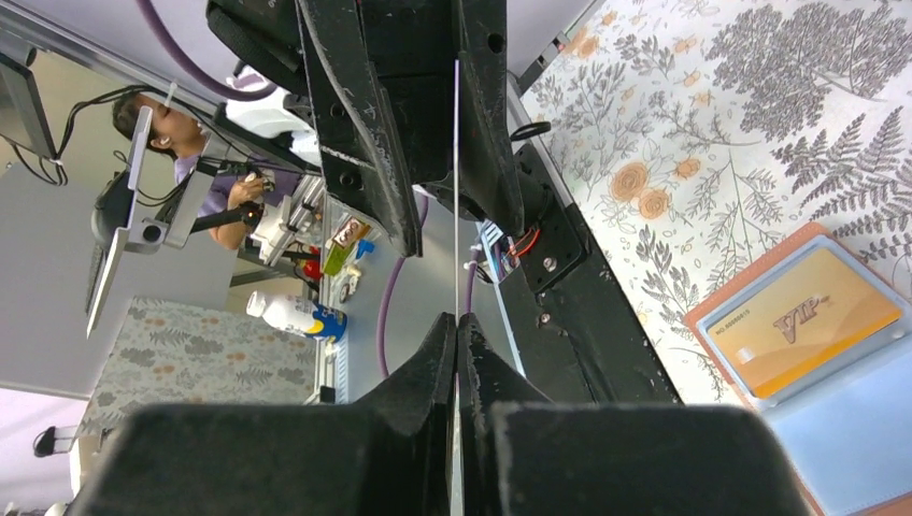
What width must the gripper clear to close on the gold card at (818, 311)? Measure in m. 0.054 m
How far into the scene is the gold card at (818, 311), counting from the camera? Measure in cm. 26.9 cm
